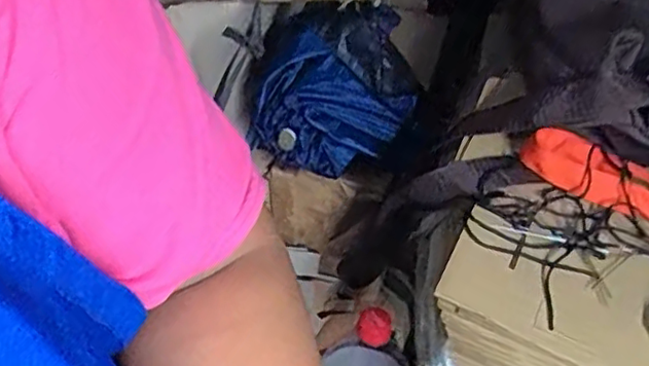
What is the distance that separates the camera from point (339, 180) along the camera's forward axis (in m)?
0.579

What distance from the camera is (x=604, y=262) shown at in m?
0.431

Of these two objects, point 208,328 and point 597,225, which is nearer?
point 208,328

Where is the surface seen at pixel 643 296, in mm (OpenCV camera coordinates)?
(200, 71, 418)

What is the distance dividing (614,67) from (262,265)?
0.306 m

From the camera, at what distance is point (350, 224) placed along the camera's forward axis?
0.606 metres

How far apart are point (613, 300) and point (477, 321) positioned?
9.0cm

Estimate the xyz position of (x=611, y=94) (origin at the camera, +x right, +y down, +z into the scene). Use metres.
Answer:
(0.204, -0.063, 0.473)

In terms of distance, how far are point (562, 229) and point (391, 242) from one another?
17.7 centimetres

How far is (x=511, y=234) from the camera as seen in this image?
0.441m

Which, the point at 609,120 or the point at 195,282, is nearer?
the point at 195,282

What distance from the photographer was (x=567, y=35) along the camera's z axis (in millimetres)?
466

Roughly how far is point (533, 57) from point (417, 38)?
190 millimetres

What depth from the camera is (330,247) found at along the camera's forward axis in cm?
63.4

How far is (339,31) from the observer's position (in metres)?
0.556

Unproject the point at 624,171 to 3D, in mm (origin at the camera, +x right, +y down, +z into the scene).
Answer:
(215, -9, 478)

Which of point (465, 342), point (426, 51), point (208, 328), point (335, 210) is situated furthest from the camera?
point (426, 51)

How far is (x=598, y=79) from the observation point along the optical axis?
480 mm

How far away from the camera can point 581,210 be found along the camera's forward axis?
0.461 metres

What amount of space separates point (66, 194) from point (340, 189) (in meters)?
0.391

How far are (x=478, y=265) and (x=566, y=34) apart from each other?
177 millimetres

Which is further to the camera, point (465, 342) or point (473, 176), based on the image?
point (473, 176)

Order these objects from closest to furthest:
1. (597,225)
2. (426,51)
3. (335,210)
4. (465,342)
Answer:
(465,342) → (597,225) → (335,210) → (426,51)
